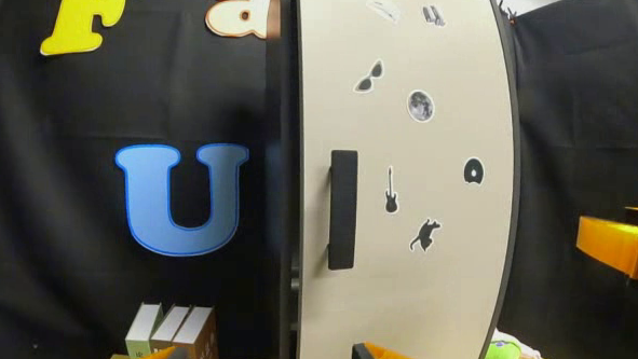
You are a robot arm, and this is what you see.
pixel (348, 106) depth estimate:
16.4in
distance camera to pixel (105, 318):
27.7in
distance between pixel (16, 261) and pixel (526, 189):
63.1in
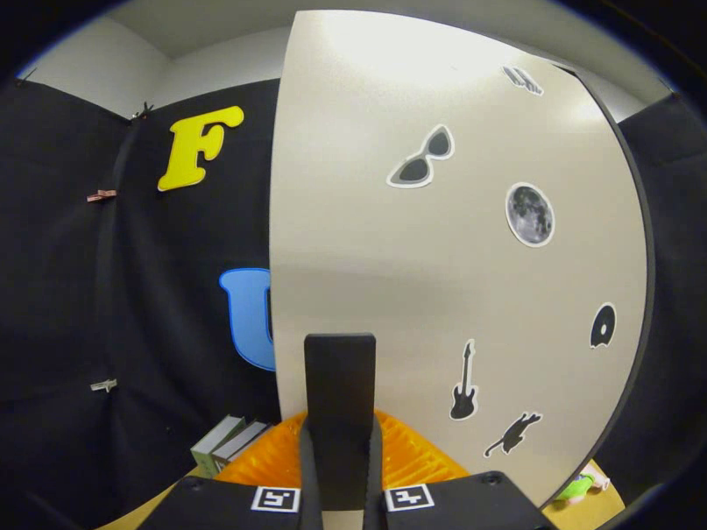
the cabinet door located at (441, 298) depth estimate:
6.9in
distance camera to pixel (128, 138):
26.5in
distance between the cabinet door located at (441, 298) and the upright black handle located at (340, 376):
3.5in
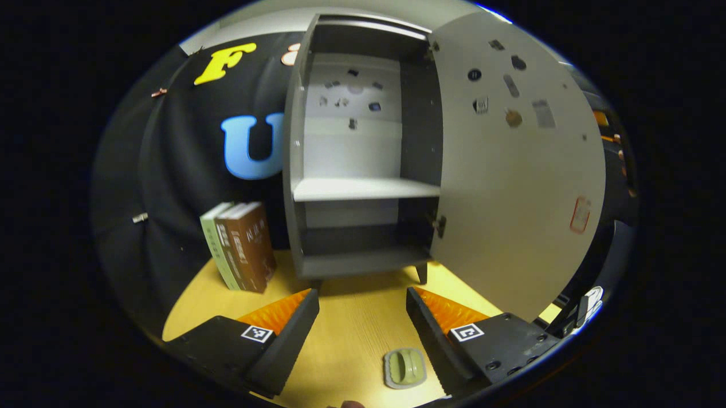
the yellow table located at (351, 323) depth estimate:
13.7in
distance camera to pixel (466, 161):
12.9in
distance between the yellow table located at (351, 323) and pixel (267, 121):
32.8in
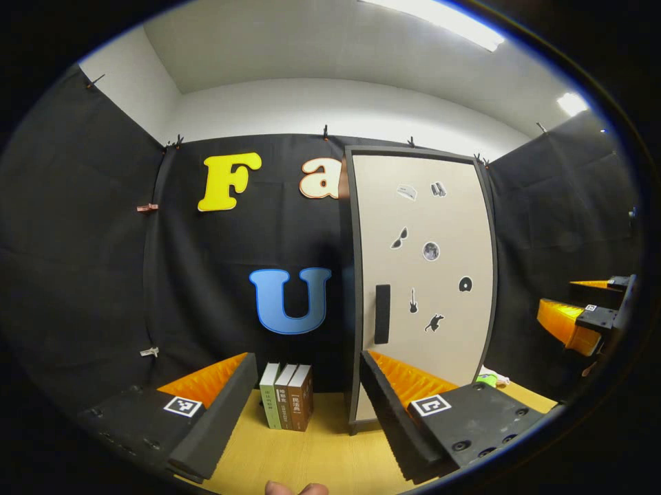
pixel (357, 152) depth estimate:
20.1in
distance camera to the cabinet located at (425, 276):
18.3in
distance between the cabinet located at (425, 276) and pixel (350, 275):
7.1in
